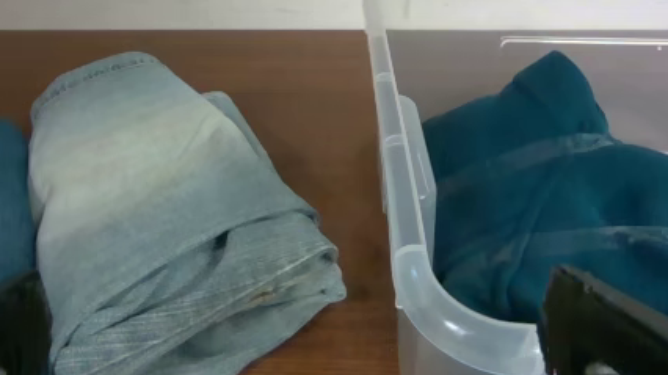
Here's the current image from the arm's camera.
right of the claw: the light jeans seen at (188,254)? no
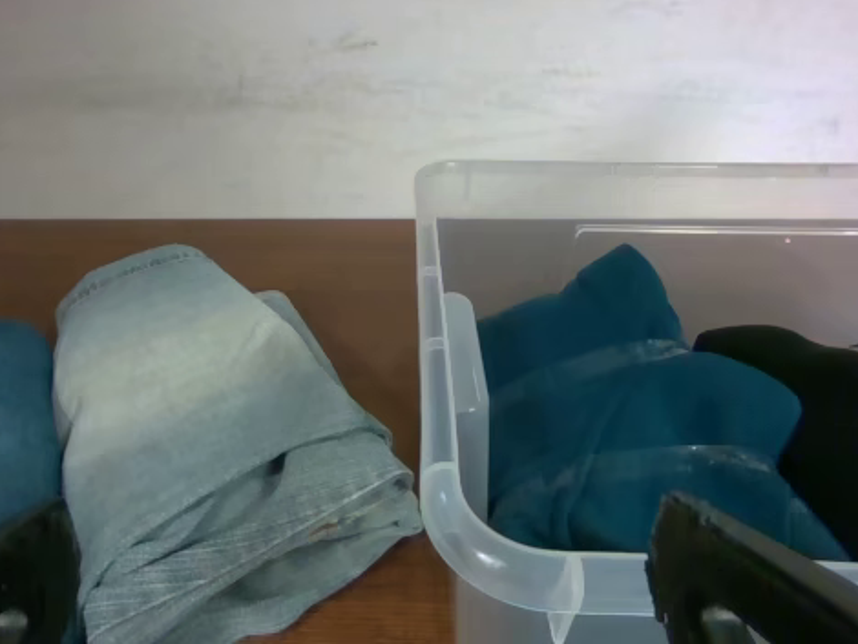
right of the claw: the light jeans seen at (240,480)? no
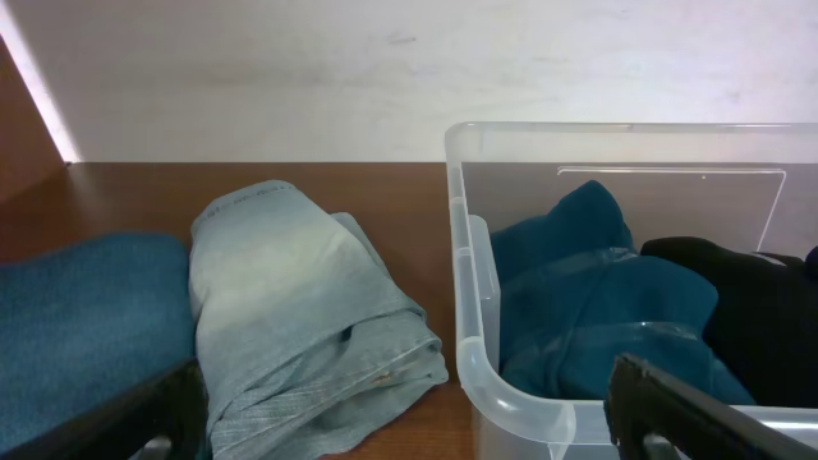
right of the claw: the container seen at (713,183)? yes
